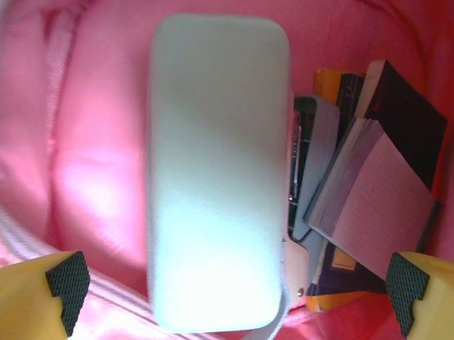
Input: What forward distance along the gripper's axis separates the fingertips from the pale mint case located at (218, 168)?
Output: 7.0 cm.
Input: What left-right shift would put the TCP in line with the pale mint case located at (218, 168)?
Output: Left 0.9 cm.
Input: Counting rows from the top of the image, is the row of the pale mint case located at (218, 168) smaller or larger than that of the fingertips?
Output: Smaller.
